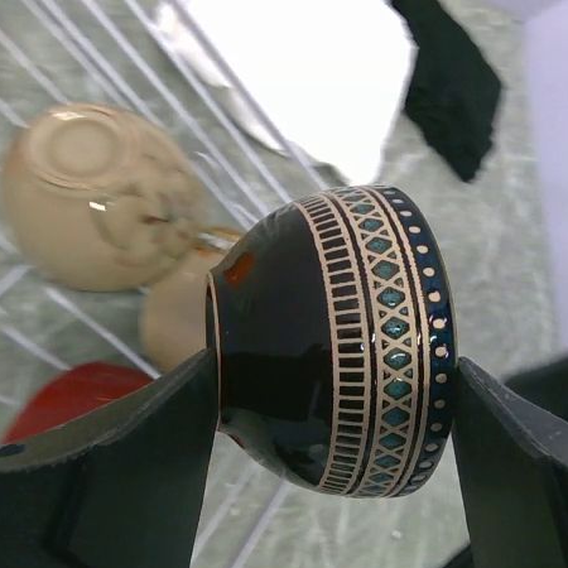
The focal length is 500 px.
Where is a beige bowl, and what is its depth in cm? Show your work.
Position in the image: (102, 198)
Endpoints: (39, 268), (158, 129)
Apparent span = √((158 − 39)² + (268 − 129)²) = 183 px
Physical span ≈ 9.8 cm
Depth = focal length × physical span / apparent span = 500 × 9.8 / 183 = 26.8 cm
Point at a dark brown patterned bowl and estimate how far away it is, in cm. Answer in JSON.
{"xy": [330, 322], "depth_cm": 12.9}
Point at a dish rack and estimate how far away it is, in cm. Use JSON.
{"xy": [47, 53], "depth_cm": 33.1}
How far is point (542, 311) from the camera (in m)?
0.772
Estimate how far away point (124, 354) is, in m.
0.357
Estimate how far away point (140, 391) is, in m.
0.110
